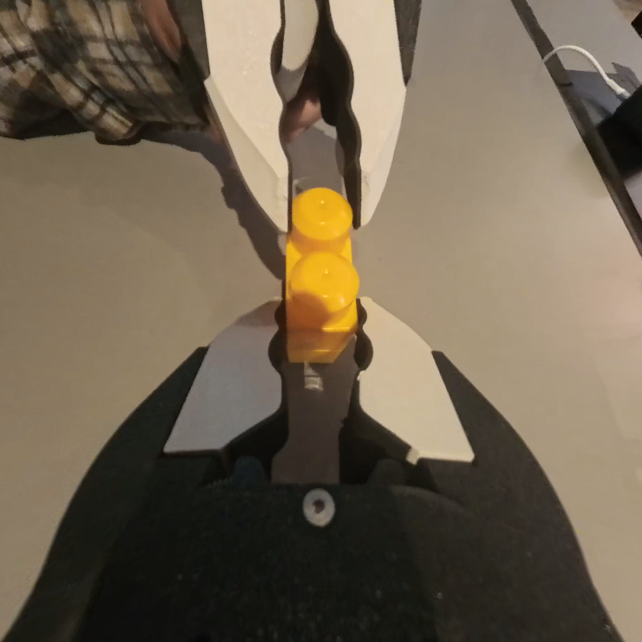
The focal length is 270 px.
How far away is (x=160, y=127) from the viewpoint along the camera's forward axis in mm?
236

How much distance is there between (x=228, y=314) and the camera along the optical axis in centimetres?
19.0

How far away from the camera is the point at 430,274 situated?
0.218 meters

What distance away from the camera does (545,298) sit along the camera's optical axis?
22.1cm

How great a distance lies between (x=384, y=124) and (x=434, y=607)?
0.136 meters

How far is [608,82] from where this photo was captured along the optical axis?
12.23 inches

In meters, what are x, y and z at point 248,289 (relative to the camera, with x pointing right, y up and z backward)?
(-0.053, 0.023, -0.198)

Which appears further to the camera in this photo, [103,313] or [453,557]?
[103,313]

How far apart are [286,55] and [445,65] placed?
0.988 feet

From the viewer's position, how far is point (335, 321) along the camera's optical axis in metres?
0.111

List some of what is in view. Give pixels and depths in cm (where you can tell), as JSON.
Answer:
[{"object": "yellow block", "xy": [321, 278], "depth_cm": 9.9}, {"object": "white cable", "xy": [593, 60]}]

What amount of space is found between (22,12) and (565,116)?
0.476 m

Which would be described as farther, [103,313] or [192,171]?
[192,171]

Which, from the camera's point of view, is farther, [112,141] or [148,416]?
[112,141]

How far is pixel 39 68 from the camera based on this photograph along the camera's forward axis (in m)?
0.182

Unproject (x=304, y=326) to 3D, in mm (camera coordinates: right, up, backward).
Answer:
(-7, -2, -111)

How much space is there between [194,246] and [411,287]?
170 millimetres

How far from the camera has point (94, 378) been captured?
0.551 ft
